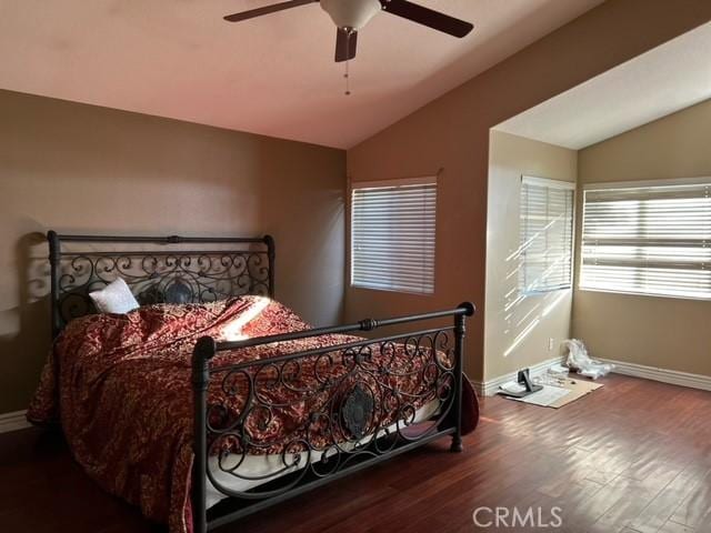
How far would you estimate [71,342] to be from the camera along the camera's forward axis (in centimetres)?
340

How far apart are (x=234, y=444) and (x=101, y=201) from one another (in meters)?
2.48

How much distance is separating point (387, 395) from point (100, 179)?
265 cm

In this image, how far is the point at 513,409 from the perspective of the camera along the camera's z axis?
14.1ft

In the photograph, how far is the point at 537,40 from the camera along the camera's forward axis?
4121 millimetres

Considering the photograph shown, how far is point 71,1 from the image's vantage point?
2.83m

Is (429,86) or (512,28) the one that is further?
(429,86)

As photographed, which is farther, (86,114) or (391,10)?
(86,114)

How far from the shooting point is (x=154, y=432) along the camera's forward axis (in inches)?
94.6

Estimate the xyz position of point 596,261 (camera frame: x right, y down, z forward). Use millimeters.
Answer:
(2567, -53, 5707)

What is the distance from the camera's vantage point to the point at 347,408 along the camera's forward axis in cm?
273

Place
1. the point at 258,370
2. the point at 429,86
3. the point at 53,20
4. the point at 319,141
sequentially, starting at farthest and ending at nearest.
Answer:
the point at 319,141 → the point at 429,86 → the point at 53,20 → the point at 258,370

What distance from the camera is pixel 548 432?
379cm

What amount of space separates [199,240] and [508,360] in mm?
2953

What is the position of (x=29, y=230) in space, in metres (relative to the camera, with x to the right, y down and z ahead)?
(-2.22, -0.25, 3.64)

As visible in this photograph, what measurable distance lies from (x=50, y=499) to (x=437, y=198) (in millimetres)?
3641

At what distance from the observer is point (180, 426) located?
7.50 ft

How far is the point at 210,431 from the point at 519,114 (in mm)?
3435

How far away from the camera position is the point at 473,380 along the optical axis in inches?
184

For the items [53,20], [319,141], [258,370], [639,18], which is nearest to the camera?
[258,370]

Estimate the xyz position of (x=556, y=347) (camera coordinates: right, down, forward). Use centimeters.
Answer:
(211, 85, 562)

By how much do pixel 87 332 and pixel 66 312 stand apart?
60cm

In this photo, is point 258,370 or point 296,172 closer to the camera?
point 258,370
